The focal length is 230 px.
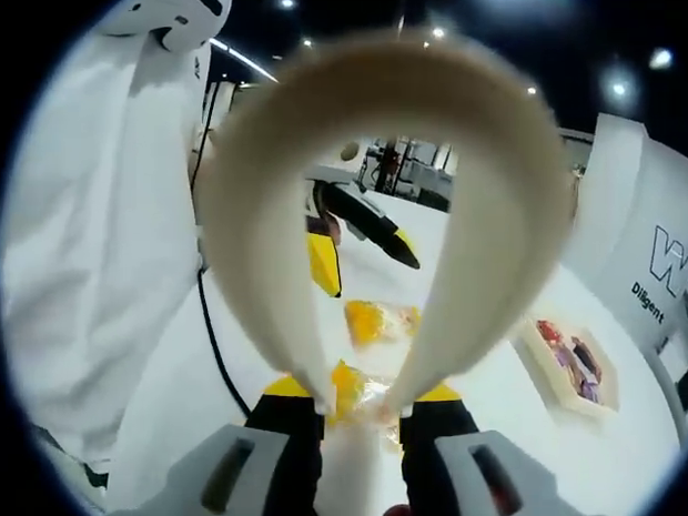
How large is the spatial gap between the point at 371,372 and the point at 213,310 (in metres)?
0.134

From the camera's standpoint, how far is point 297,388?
84mm

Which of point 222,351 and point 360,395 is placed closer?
point 360,395

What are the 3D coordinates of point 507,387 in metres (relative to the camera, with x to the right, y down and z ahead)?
(0.151, 0.120, 0.153)

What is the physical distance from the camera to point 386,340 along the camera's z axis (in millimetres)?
177

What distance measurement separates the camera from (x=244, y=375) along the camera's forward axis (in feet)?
0.421

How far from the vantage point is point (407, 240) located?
268 mm

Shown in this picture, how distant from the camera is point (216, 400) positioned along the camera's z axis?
0.106 metres

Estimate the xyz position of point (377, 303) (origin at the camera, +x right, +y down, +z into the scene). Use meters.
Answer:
(0.032, 0.044, 0.220)

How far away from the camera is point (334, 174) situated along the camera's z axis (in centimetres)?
25.1

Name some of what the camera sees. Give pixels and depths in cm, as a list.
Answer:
- white tabletop [489,414]: 12.8 cm

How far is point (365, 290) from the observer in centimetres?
24.2

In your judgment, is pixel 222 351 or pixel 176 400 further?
pixel 222 351

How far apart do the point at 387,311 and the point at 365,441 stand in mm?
113

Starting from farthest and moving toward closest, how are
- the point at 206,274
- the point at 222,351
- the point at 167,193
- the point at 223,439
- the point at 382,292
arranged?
1. the point at 382,292
2. the point at 206,274
3. the point at 167,193
4. the point at 222,351
5. the point at 223,439

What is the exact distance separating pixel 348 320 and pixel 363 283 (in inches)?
2.55

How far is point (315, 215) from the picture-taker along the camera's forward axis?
0.648 ft
